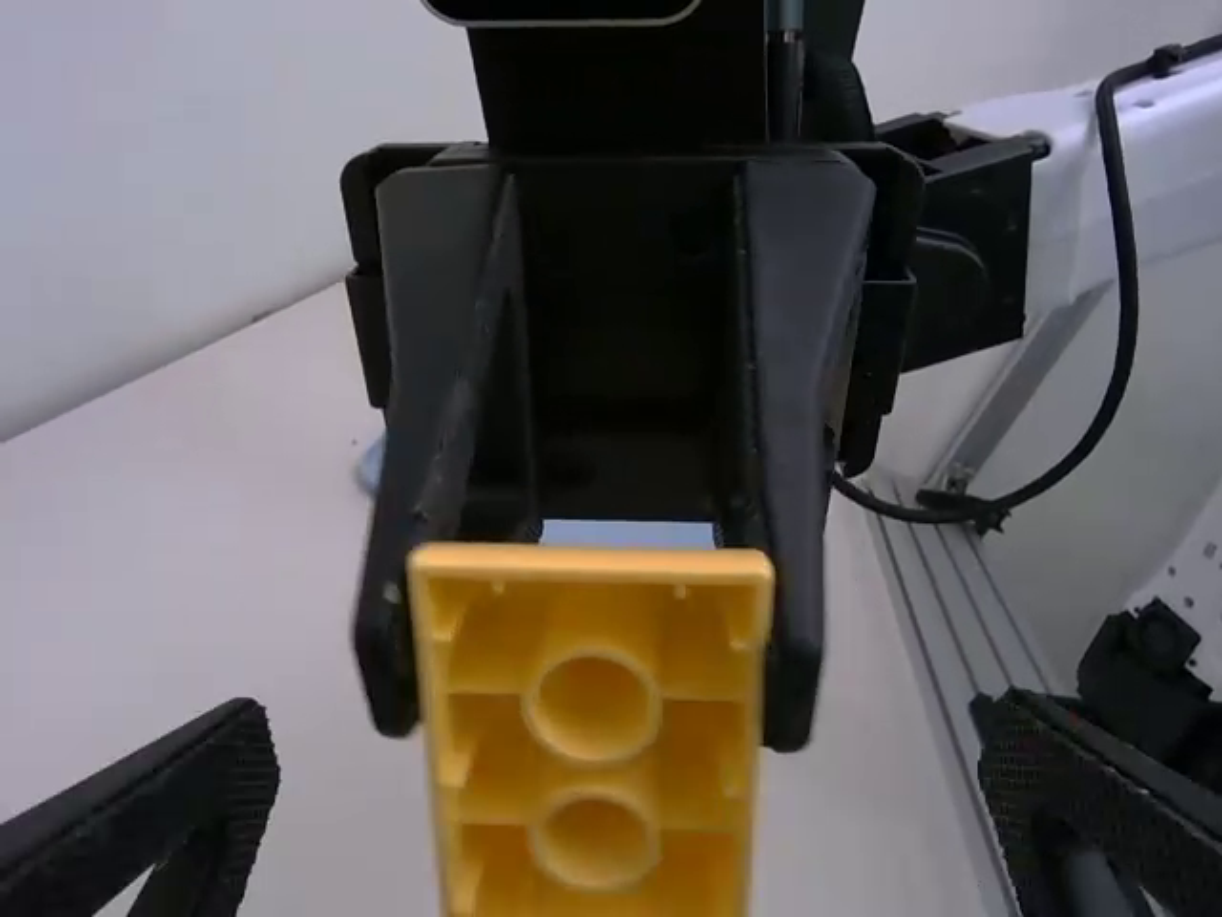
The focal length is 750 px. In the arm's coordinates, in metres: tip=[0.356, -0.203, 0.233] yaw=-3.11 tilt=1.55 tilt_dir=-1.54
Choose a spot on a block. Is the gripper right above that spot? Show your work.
Block: pixel (594, 734)
Where the gripper would land: (631, 736)
Gap right in the image ≈ -0.010 m
Gap up in the image ≈ -0.022 m
Image right, in the arm's axes = (cos(yaw), sin(yaw)) = (cos(-3.11), sin(-3.11)) = (-1.000, -0.032)
Image up, in the arm's axes = (-sin(yaw), cos(yaw)) = (0.032, -1.000)
Move = gap right * image right + gap up * image up = -0.010 * (-1.000, -0.032) + (-0.022) * (0.032, -1.000) = (0.009, 0.022) m
Goal = tip + move = (0.356, -0.203) + (0.009, 0.022) = (0.365, -0.181) m
Length of the move = sqrt(0.009^2 + 0.022^2) = 0.024 m
Lined up (within 0.02 m)? 0.024 >= 0.02, so no
